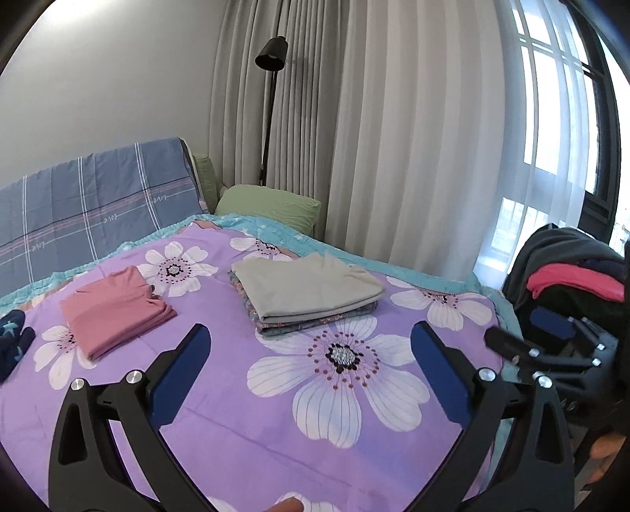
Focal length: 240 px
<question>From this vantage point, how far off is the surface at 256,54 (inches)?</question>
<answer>37.6 in</answer>
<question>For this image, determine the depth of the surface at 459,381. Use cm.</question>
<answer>6.4 cm</answer>
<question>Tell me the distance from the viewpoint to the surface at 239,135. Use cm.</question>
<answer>119.7 cm</answer>
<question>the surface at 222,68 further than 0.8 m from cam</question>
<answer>Yep</answer>
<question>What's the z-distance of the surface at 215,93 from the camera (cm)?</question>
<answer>120.4 cm</answer>
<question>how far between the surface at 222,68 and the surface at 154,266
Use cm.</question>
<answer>133.3 cm</answer>
